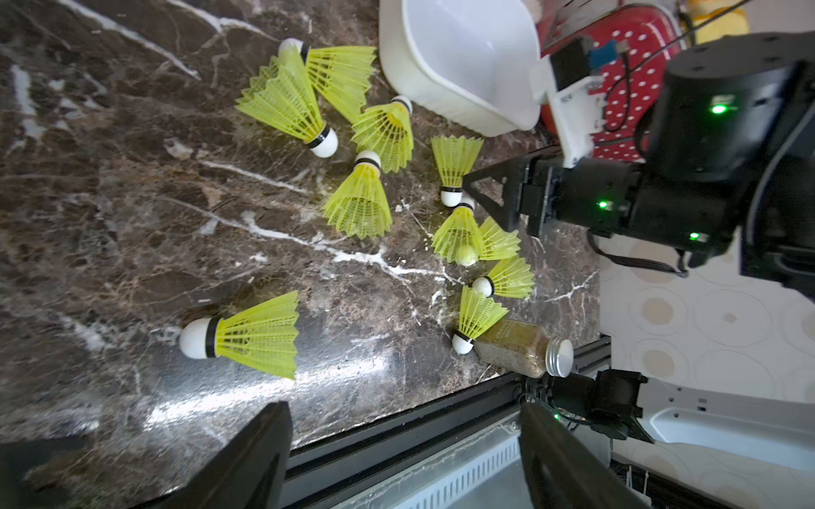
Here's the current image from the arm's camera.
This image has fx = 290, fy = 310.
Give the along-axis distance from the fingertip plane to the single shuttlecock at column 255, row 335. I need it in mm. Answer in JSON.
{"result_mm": 93}

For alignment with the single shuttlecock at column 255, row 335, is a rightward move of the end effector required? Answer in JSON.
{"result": false}

